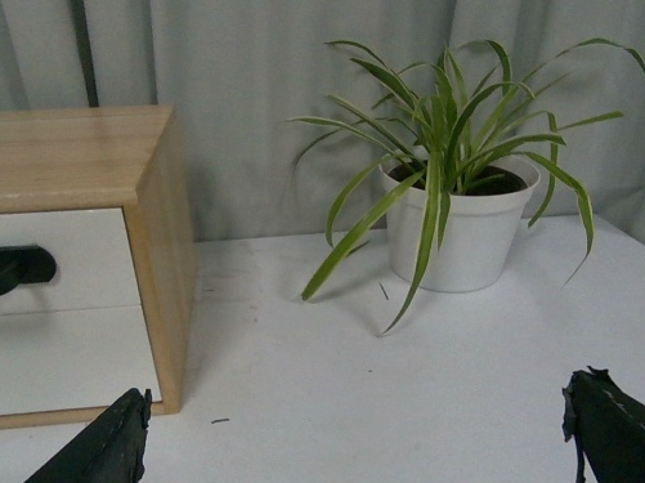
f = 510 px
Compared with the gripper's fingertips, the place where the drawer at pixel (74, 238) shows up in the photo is higher.
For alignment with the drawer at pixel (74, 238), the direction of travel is left.
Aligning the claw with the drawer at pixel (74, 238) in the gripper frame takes 16 cm left and 8 cm down.
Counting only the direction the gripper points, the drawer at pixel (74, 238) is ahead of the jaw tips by 24 cm.
